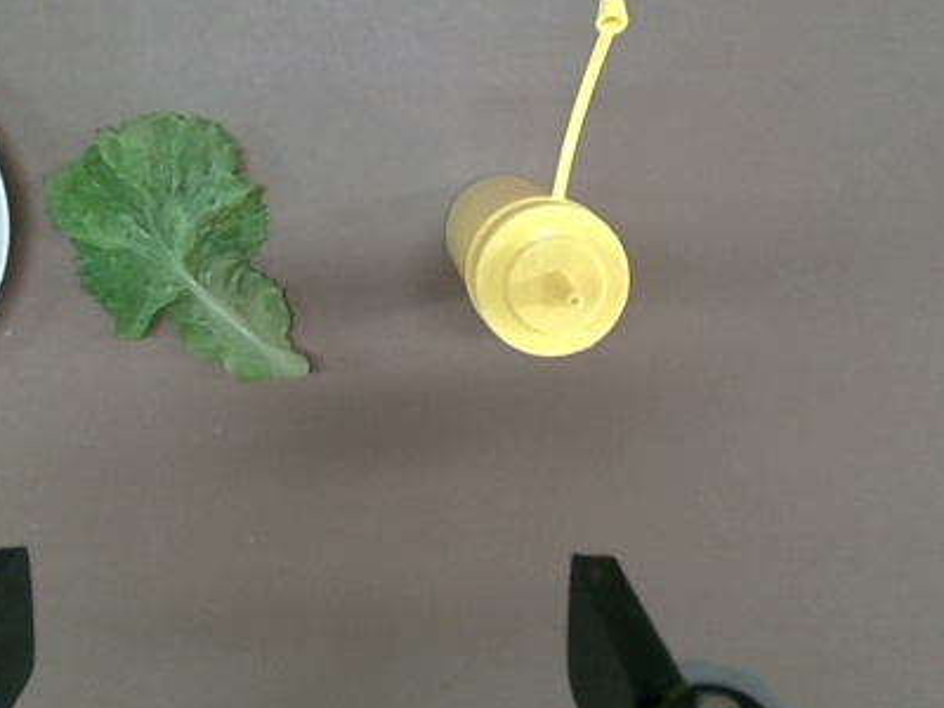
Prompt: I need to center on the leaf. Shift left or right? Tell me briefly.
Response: Left, judging by the image.

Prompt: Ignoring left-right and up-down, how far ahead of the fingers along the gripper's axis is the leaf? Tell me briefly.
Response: 13.8 inches forward.

